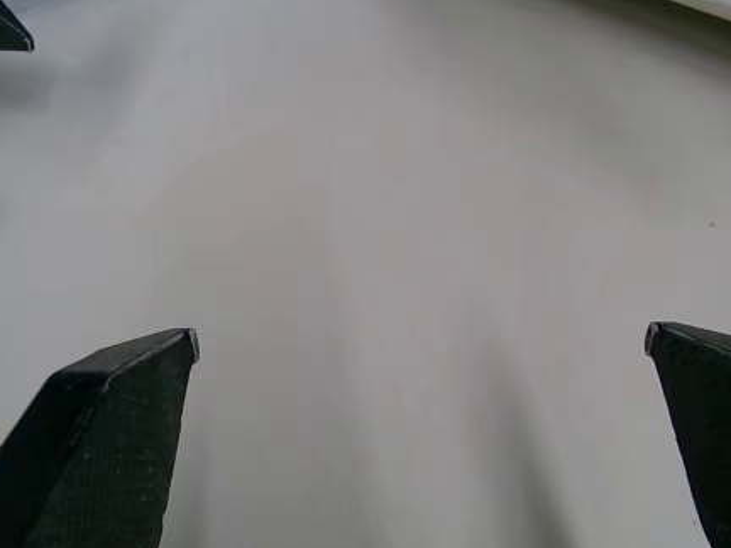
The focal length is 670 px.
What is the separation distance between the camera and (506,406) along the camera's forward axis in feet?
0.507

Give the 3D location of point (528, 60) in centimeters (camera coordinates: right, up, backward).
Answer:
(6.0, 7.9, -24.8)

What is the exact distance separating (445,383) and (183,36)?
21.9 centimetres

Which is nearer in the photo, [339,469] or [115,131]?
[339,469]

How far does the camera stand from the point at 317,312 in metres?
0.184

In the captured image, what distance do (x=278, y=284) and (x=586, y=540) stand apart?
0.350ft

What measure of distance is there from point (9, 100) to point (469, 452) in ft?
0.815

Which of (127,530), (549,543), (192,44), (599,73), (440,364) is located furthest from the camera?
(192,44)

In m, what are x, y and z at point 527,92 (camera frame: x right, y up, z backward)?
(0.057, 0.064, -0.235)

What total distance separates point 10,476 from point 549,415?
11.6 centimetres

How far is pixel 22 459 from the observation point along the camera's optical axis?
0.065 meters

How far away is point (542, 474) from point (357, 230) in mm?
93

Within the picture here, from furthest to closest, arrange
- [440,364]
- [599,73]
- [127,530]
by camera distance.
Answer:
1. [599,73]
2. [440,364]
3. [127,530]

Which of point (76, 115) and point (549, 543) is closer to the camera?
point (549, 543)

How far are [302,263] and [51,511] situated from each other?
14.0 centimetres

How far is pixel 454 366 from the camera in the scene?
0.165 m

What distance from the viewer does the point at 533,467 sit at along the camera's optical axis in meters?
0.143

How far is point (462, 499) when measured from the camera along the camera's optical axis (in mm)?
141

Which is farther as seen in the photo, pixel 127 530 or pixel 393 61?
pixel 393 61

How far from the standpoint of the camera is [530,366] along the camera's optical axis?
0.161 m

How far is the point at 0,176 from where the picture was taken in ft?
0.829

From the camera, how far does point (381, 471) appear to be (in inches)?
5.86

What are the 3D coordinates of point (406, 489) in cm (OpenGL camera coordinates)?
(0.9, -4.7, -14.5)
